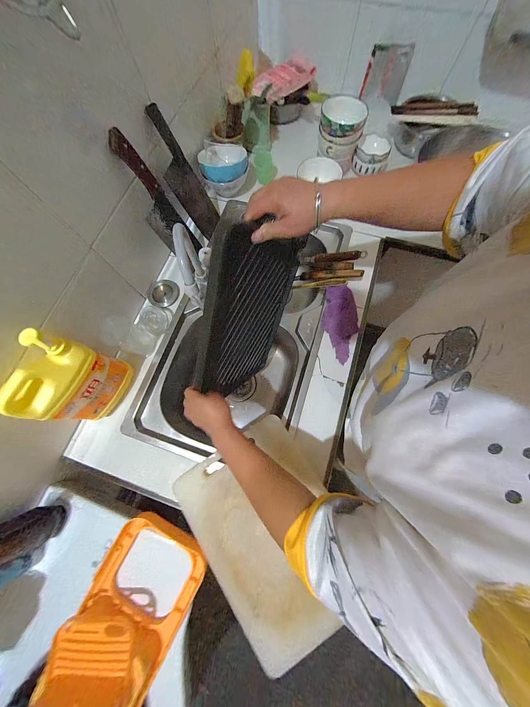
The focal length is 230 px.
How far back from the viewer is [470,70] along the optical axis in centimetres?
76.5

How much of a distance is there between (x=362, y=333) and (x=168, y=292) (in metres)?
0.547

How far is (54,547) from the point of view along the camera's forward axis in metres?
0.516

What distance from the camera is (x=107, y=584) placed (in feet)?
1.633

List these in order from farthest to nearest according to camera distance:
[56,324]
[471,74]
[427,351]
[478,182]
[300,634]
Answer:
[471,74] > [56,324] > [300,634] > [478,182] > [427,351]

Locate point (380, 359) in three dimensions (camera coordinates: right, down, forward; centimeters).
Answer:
(17.0, 0.9, 33.8)

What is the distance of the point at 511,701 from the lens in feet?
0.389

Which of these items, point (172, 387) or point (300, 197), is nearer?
point (300, 197)

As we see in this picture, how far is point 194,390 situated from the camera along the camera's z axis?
45.6 cm

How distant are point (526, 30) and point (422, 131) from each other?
24.5 cm

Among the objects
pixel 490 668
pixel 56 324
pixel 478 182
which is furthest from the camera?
pixel 56 324

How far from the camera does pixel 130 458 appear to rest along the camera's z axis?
535 millimetres

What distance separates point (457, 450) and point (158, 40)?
113.7 centimetres

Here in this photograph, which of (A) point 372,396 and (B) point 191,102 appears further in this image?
(B) point 191,102

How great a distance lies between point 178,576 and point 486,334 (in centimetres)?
71.7

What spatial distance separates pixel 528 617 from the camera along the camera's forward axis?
12.0 cm

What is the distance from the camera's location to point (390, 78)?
2.578 feet

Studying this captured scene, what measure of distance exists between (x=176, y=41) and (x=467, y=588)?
3.842 feet

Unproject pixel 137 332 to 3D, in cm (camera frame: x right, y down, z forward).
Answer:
(-33.2, -5.5, 59.5)

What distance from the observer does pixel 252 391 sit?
2.495ft

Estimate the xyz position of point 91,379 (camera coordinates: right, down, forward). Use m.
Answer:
(-0.350, 0.052, 0.461)

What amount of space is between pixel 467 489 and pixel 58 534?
0.779m

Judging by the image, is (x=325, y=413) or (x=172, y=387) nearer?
(x=325, y=413)
